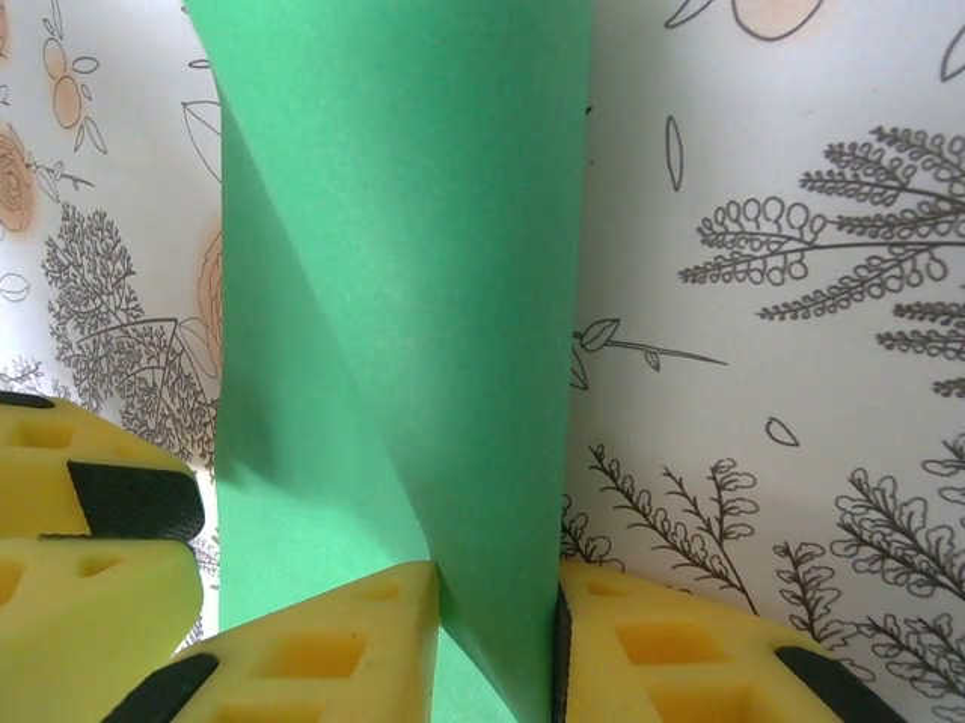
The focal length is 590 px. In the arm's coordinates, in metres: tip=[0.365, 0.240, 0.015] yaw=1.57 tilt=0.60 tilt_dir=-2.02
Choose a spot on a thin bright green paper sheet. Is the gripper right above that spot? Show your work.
Thin bright green paper sheet: pixel (403, 172)
Spot straight below the gripper: (494, 585)
Gap right in the picture ≈ -0.003 m
Gap up in the picture ≈ 0.061 m
Picture right, in the arm's axes = (cos(yaw), sin(yaw)) = (cos(1.57), sin(1.57)) = (0.001, 1.000)
Picture up, in the arm's axes = (-sin(yaw), cos(yaw)) = (-1.000, 0.001)
Move = gap right * picture right + gap up * picture up = -0.003 * (0.001, 1.000) + 0.061 * (-1.000, 0.001) = (-0.061, -0.003) m
Goal = tip + move = (0.365, 0.240) + (-0.061, -0.003) = (0.304, 0.237) m
Distance to move = sqrt((-0.061)^2 + (-0.003)^2) = 0.061 m
Lined up (within 0.02 m)? 0.061 >= 0.02, so no
